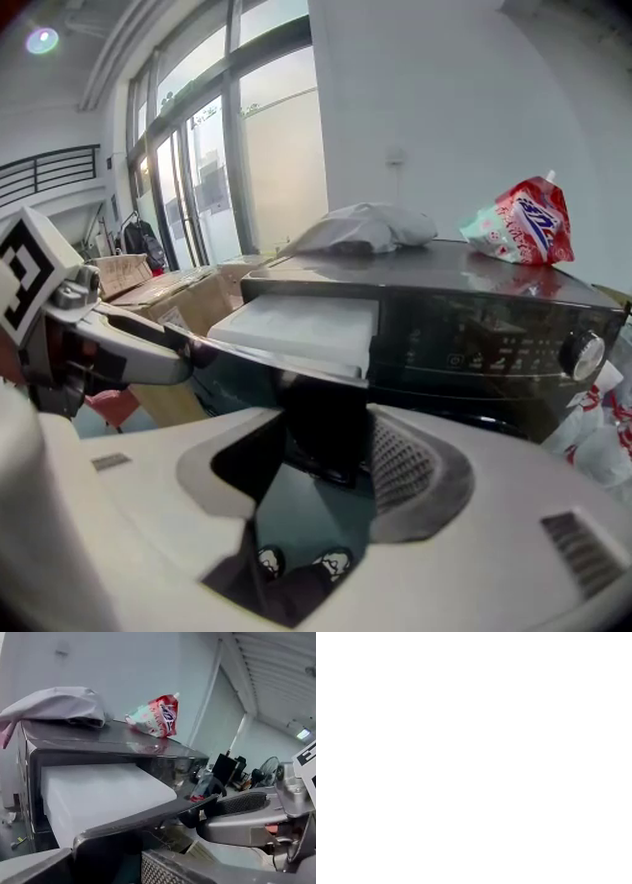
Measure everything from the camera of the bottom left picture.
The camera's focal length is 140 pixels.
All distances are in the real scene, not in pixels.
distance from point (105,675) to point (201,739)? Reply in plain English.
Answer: My estimate is 228.1 cm.
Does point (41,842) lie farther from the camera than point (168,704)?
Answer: no
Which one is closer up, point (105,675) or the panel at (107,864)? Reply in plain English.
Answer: The panel at (107,864) is closest.
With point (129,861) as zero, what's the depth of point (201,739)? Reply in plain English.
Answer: Around 281.9 cm deeper.
